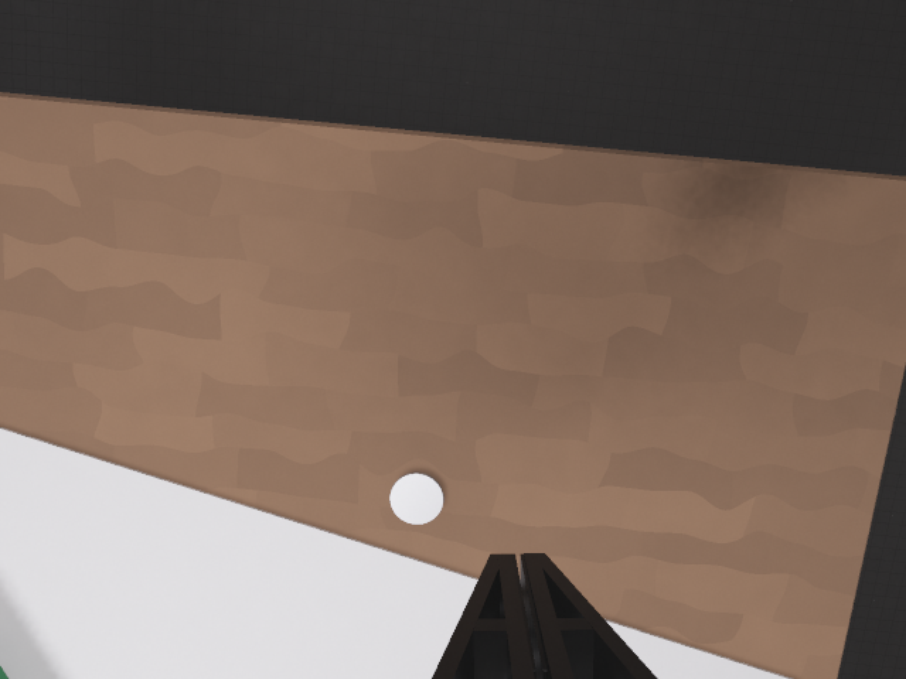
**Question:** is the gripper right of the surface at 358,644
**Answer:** Yep

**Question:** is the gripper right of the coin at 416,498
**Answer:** Yep

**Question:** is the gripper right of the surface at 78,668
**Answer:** Yep

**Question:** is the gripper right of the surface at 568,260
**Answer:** Nope

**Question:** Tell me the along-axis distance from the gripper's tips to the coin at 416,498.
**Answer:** 0.094 meters

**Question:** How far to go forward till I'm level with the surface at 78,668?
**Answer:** 0.097 meters

